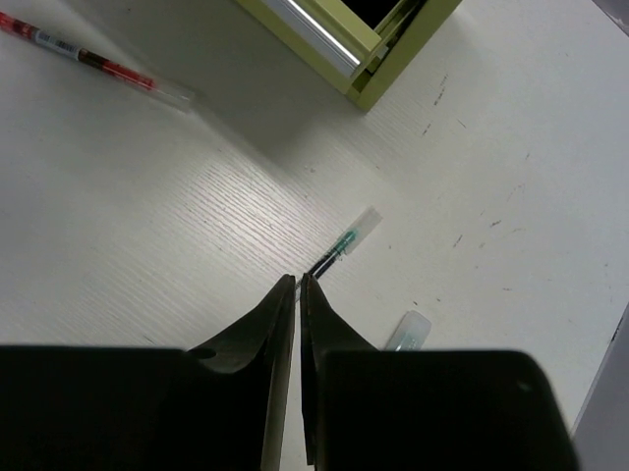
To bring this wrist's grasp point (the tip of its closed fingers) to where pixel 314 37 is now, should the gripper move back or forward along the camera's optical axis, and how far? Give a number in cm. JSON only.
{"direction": "forward", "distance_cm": 3.8}

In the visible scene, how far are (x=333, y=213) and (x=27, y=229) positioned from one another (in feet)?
0.722

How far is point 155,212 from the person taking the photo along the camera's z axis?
0.927ft

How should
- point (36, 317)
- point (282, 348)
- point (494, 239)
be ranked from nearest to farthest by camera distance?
point (282, 348)
point (36, 317)
point (494, 239)

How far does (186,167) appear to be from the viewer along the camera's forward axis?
0.957 feet

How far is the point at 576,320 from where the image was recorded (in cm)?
36.1

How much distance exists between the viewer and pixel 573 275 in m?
0.366

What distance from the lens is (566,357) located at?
0.353 meters

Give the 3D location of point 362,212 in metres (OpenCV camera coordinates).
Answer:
(0.039, -0.024, 0.322)

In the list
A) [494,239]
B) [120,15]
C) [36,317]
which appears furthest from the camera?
[494,239]

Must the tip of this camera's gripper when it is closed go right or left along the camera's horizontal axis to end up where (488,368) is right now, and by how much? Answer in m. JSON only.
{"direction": "right", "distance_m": 0.022}

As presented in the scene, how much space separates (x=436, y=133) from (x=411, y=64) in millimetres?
69

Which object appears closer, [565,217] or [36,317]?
[36,317]

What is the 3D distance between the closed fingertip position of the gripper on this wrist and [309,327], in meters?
0.054

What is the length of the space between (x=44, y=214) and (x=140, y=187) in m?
0.065

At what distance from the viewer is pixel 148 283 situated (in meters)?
0.276

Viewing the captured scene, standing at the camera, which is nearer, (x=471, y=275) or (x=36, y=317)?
(x=36, y=317)

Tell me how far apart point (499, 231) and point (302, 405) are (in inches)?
13.74

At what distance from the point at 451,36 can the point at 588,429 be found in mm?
390

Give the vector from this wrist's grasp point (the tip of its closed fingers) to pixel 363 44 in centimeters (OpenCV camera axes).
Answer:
(2.9, -11.0, 3.2)

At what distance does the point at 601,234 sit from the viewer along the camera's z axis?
38.1 centimetres

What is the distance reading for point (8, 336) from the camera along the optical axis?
25.1cm

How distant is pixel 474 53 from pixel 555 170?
0.140m

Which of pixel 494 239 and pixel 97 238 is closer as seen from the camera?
pixel 97 238

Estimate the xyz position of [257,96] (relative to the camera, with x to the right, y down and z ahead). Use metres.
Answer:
(-0.047, -0.118, 0.312)

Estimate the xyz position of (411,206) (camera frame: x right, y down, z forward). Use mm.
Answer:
(83, -30, 333)

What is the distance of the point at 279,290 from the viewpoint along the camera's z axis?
12.9 centimetres
